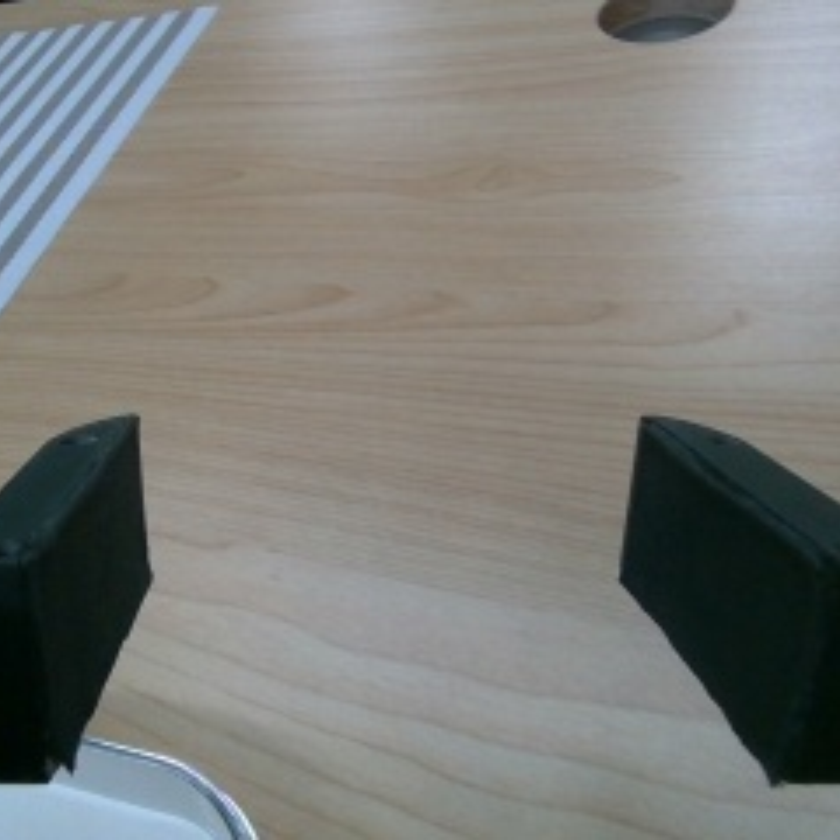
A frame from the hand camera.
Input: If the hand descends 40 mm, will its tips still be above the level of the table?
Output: Yes.
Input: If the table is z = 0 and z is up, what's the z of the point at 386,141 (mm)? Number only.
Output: 0
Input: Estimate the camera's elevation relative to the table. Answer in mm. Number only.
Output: 172
